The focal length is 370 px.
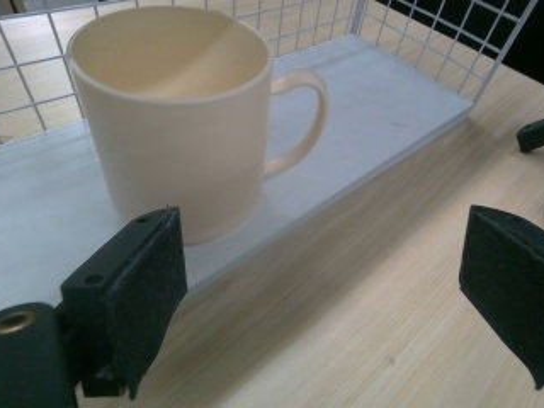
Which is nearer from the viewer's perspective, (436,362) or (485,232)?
(485,232)

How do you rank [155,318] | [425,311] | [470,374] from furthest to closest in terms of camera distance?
[425,311], [470,374], [155,318]

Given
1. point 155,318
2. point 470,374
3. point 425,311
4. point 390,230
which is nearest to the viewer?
point 155,318

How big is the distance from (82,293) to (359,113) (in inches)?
10.61

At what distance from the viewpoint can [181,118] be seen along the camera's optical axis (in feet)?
0.45

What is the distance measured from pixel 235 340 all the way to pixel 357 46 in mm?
316

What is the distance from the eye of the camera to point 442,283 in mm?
219

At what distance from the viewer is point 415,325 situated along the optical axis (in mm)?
199

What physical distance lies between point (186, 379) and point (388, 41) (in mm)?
407

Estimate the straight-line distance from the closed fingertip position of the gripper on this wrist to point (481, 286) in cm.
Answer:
4.7

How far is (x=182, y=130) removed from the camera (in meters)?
0.14

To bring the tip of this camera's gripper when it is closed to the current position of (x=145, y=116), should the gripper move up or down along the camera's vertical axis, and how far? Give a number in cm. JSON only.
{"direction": "up", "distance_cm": 3.9}

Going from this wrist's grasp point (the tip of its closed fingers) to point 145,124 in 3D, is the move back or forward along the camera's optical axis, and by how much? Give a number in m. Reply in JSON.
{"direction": "forward", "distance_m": 0.025}

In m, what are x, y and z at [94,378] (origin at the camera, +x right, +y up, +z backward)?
(-0.032, -0.031, -0.067)

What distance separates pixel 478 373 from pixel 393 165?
0.508ft

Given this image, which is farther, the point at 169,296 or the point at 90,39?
the point at 90,39

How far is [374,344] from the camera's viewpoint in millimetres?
190

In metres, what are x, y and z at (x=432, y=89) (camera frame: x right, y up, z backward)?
(0.150, 0.107, -0.336)

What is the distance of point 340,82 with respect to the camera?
1.064 feet

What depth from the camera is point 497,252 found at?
0.08 metres

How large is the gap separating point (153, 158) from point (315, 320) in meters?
0.12

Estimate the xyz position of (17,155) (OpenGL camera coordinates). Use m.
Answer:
(-0.153, 0.029, -0.228)

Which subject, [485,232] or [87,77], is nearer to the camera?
[485,232]

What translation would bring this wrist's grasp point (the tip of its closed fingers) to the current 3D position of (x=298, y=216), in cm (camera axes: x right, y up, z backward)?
(0.1, 0.0, -10.7)

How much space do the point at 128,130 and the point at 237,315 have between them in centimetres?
10.7

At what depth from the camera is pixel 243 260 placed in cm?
20.6

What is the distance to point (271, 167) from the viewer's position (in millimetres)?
213
